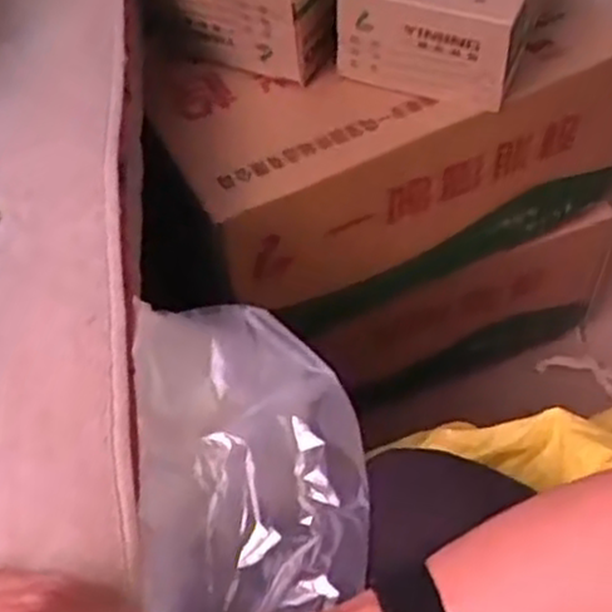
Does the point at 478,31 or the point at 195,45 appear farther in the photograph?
the point at 195,45

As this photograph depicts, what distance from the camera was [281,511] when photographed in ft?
1.382

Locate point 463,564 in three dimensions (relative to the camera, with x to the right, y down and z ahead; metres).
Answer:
(0.058, 0.095, 0.325)

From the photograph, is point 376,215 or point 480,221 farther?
point 480,221

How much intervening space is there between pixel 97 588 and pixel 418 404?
0.571 m

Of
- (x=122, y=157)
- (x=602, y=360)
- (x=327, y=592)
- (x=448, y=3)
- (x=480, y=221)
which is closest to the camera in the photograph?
(x=327, y=592)

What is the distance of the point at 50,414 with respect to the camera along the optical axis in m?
0.396

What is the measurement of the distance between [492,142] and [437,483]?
12.79 inches

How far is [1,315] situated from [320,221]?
0.260 m

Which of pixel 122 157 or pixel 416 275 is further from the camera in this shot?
pixel 416 275

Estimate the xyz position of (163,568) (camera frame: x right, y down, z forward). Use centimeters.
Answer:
(-6.4, 11.8, 39.9)

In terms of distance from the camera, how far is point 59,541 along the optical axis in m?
0.359

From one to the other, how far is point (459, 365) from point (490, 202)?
0.218m

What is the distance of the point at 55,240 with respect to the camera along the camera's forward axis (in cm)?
45.8

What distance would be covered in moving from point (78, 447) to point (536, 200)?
0.477 m

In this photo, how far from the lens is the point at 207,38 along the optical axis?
0.654 metres

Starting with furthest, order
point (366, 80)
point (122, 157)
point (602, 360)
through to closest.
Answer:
point (602, 360)
point (366, 80)
point (122, 157)

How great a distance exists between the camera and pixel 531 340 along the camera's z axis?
0.888 metres

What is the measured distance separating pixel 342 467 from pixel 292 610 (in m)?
0.070

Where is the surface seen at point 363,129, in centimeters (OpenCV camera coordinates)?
(4.1, -12.8, 62.2)

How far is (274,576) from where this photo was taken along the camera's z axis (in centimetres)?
40.1

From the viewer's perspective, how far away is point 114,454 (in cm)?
39.2

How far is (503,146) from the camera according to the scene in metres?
0.663
